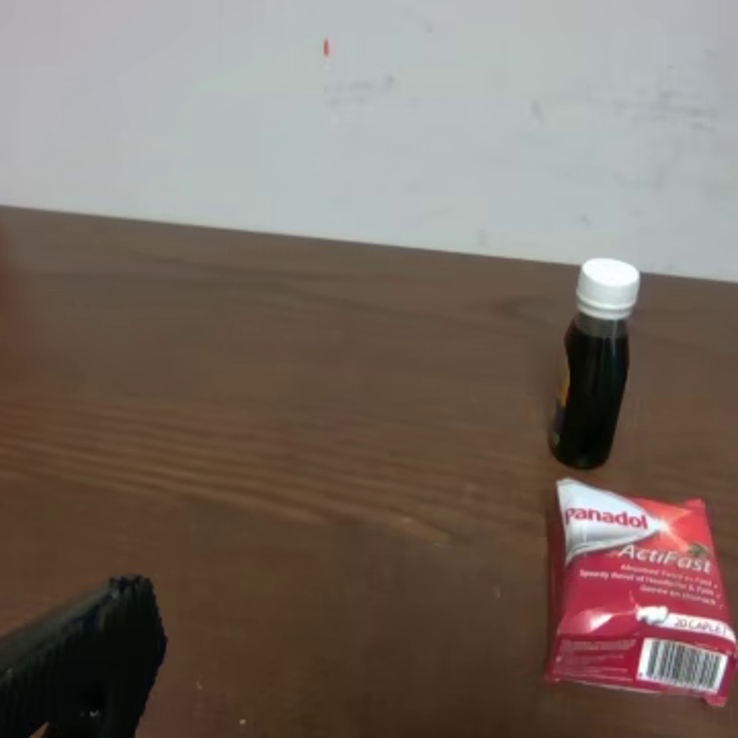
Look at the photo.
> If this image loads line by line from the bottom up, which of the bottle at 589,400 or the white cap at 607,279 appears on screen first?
the bottle
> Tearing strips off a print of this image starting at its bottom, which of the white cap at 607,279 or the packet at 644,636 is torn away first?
the packet
